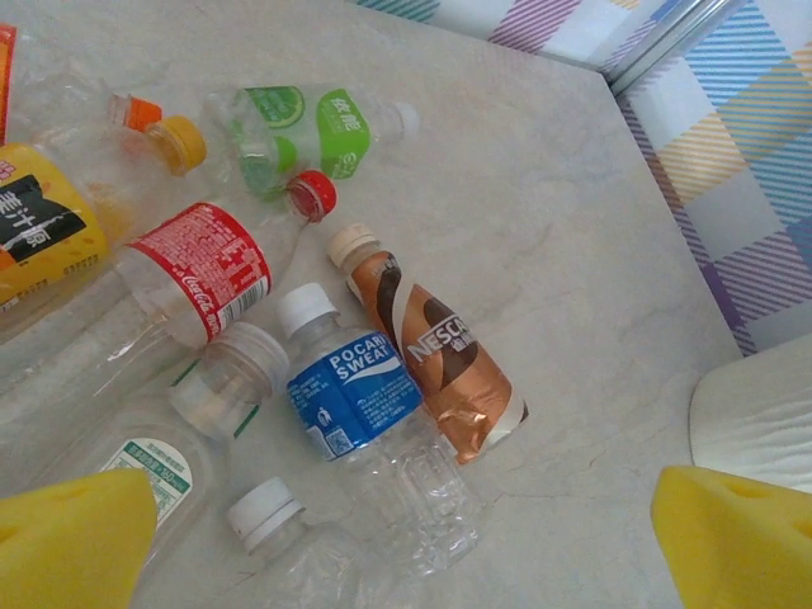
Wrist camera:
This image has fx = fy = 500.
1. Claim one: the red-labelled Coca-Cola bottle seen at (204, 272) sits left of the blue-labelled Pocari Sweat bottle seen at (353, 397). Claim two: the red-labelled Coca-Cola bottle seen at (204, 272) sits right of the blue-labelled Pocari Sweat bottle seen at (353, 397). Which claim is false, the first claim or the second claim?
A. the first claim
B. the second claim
B
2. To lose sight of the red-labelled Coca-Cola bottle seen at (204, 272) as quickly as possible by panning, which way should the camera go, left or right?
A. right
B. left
A
